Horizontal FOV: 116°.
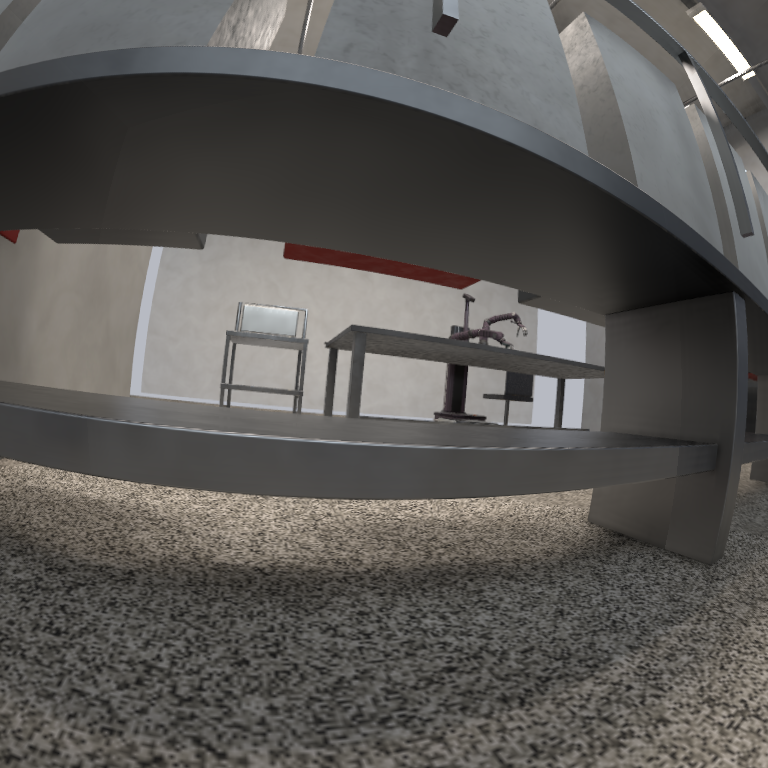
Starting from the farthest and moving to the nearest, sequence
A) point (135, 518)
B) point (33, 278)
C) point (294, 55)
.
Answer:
1. point (33, 278)
2. point (135, 518)
3. point (294, 55)

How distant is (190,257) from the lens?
6.584 metres

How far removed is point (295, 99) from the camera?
0.362 m

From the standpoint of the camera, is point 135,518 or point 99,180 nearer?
point 99,180

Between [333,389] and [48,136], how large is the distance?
2881mm

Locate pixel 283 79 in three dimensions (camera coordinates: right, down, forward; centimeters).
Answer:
(-11.6, -35.1, 32.8)

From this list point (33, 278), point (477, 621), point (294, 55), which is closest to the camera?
point (294, 55)

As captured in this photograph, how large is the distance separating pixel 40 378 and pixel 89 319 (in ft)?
1.768

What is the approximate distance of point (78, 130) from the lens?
0.341 m

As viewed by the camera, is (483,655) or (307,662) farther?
(483,655)

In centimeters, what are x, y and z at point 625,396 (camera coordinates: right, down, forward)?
(76.7, 4.0, 103.6)

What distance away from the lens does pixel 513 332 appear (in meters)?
8.737

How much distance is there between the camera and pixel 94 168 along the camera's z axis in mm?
451

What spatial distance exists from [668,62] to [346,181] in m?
6.224

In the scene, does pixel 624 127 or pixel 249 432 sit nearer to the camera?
pixel 249 432

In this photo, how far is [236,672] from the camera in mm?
362

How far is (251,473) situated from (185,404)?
1.294ft

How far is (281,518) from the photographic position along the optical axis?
3.299 ft

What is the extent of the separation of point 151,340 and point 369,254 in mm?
7085

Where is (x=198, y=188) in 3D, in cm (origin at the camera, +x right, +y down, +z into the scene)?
(-34.1, -36.0, 57.5)

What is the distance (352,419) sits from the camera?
30.94 inches

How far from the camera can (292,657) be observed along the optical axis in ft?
1.372

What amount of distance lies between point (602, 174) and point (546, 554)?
2.844ft
